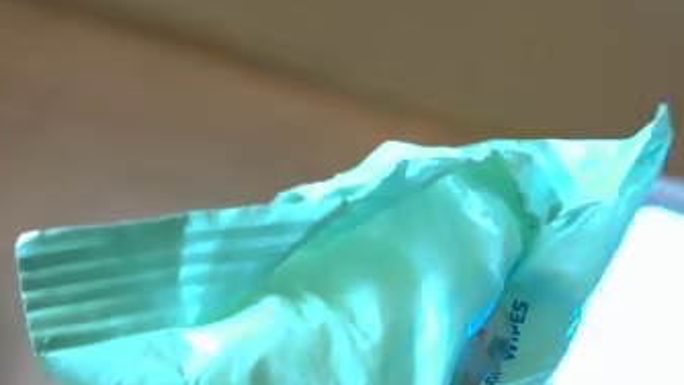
farthest of the point at (x=611, y=31) and the point at (x=205, y=91):
the point at (x=205, y=91)
range to the point at (x=666, y=336):
8.6 inches
lens-to-point at (x=381, y=197) distance:
2.9 inches
the point at (x=263, y=46) range from camera:
16.4 inches
the point at (x=670, y=62) depth (from camera):
10.6 inches
